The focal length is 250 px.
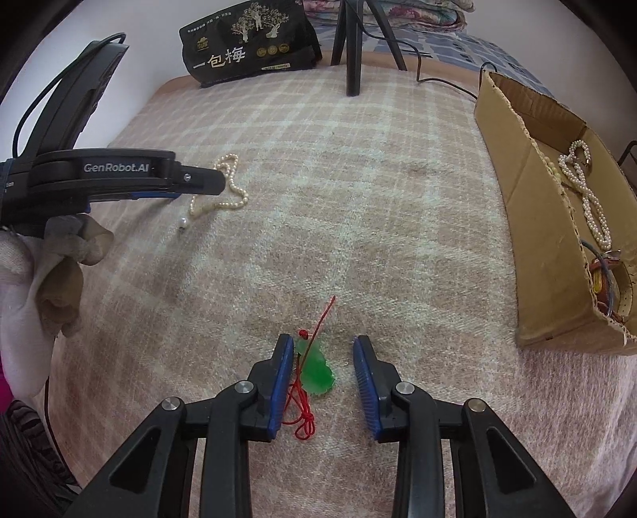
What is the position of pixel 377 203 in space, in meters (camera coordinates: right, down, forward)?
(0.037, -0.047, 0.151)

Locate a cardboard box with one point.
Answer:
(529, 222)

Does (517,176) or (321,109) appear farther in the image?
(321,109)

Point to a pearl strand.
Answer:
(585, 191)

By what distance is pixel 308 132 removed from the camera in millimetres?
194

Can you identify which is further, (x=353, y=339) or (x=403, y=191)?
(x=403, y=191)

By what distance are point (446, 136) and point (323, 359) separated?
212 millimetres

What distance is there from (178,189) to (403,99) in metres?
0.246

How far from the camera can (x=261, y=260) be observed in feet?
0.476

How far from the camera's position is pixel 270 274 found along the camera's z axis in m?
0.141

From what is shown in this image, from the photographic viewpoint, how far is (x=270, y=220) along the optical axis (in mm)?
156

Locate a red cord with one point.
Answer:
(303, 404)

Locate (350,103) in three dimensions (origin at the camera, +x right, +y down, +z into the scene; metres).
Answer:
(0.032, -0.185, 0.212)

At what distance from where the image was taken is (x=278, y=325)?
0.420ft

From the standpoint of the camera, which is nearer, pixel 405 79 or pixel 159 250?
pixel 159 250

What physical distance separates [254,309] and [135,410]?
12.2 centimetres

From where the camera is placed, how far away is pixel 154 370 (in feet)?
0.413

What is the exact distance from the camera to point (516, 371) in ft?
0.320

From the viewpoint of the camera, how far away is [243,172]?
0.599 ft

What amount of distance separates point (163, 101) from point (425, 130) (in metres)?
0.515
